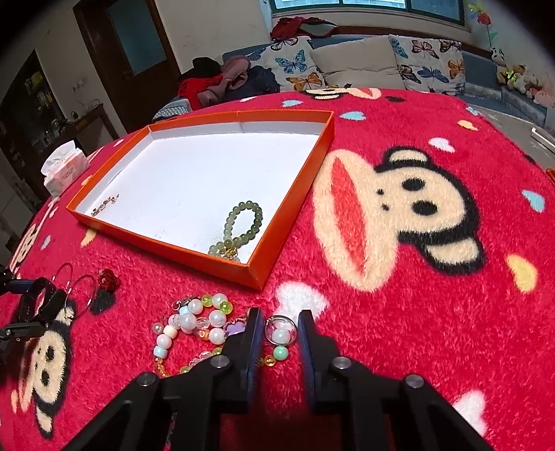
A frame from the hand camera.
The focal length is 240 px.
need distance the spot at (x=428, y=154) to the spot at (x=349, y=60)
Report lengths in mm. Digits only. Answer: 1569
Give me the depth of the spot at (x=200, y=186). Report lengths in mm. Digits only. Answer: 228
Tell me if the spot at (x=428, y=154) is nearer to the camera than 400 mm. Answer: yes
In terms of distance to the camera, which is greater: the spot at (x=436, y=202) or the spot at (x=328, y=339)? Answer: spot at (x=436, y=202)
